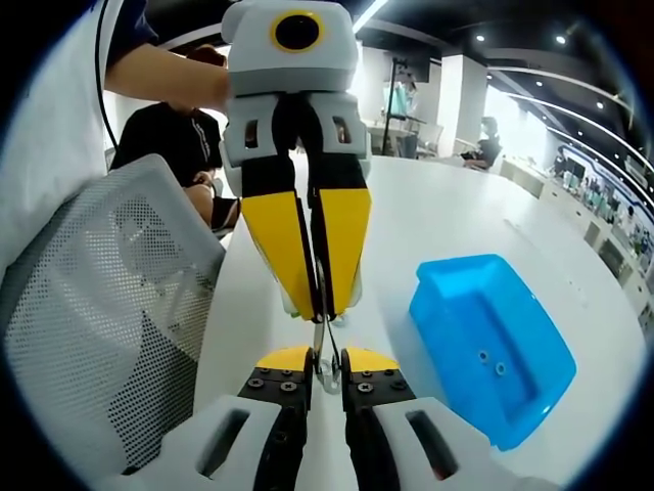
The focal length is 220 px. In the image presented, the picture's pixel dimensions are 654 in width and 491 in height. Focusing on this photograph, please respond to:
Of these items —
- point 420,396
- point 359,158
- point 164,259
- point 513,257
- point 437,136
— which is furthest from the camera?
point 437,136

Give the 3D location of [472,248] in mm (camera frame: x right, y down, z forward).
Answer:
(227, -4, 287)

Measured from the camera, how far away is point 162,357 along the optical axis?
13.4cm

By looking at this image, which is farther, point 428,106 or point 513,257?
point 428,106

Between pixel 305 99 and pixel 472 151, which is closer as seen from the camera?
pixel 305 99

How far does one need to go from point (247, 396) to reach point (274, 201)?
2.85 inches

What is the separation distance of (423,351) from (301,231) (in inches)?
6.13

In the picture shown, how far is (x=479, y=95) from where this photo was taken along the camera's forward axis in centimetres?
255.6

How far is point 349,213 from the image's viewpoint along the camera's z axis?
8.1cm

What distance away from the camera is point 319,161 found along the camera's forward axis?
90mm

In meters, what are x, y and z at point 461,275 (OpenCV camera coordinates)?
(0.133, 0.025, 0.186)

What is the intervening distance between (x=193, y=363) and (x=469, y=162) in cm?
231.4

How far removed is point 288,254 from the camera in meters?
0.073

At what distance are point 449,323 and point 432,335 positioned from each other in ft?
0.086

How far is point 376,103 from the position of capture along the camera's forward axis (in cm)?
279.8

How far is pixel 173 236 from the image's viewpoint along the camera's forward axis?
199 mm

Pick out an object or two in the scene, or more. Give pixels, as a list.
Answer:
- container [450, 307]

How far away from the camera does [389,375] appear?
78 millimetres
